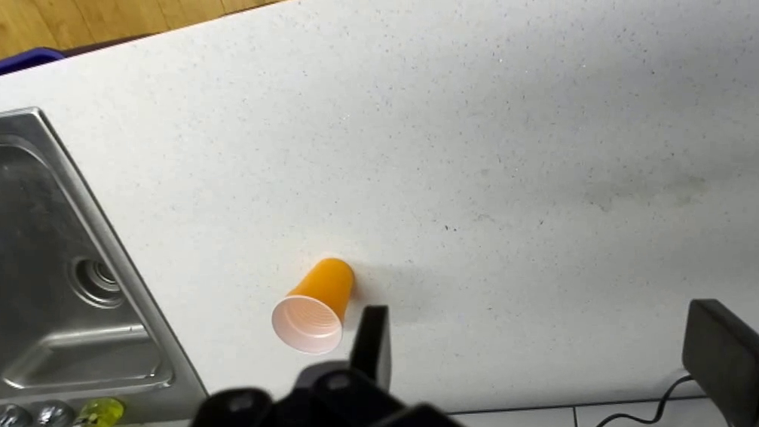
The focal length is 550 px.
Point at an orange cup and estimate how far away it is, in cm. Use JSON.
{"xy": [310, 310], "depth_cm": 71.7}
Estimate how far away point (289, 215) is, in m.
0.721
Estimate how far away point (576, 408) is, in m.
0.839
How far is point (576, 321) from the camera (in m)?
0.758
